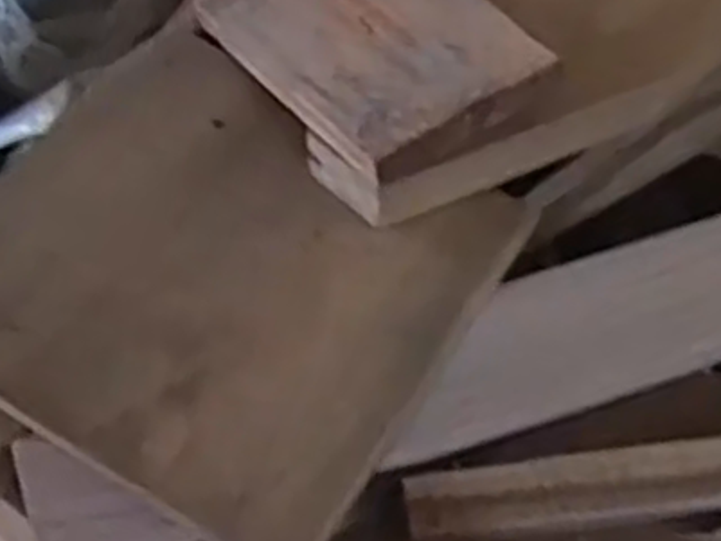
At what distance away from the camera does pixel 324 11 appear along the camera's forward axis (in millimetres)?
669

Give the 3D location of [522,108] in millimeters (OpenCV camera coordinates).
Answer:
(84, -84, 599)

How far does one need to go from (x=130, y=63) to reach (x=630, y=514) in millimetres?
377

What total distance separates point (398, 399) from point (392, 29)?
210 mm

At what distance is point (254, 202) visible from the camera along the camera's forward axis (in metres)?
0.627

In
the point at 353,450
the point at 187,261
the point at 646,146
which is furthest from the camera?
the point at 646,146

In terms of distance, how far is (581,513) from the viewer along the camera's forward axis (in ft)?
1.926

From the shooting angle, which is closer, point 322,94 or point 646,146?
point 322,94

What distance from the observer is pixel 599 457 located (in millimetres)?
600

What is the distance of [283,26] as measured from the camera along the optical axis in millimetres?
672

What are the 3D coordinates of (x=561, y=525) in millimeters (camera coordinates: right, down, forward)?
(101, 128, 585)

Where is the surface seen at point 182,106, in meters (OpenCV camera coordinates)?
(-0.103, -0.094, 0.660)

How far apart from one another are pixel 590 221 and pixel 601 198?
1.5cm

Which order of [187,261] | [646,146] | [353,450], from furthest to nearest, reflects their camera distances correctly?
[646,146], [187,261], [353,450]

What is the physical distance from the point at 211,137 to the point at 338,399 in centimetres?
17.6

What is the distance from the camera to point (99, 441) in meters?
0.551

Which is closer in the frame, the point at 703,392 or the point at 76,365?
the point at 76,365

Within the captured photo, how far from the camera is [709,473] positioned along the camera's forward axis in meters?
0.594

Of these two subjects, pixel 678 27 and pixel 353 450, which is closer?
pixel 353 450

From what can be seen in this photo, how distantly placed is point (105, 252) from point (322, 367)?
13.7cm

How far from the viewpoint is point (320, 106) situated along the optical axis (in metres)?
0.609

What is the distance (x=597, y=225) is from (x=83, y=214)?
0.965 feet

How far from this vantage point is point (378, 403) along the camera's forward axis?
56.9cm
